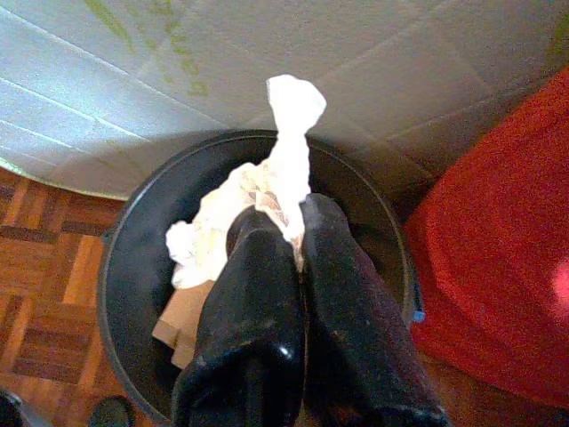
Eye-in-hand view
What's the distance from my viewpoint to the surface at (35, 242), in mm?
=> I'd estimate 695 mm.
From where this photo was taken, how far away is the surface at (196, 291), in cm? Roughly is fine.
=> Estimated at 45 cm.
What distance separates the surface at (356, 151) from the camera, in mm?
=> The surface at (356, 151) sits about 393 mm away.
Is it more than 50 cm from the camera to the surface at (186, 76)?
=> No
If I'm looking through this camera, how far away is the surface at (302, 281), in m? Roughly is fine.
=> Looks like 0.07 m.
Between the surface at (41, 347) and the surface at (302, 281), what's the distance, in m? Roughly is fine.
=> About 0.75 m, straight-line.
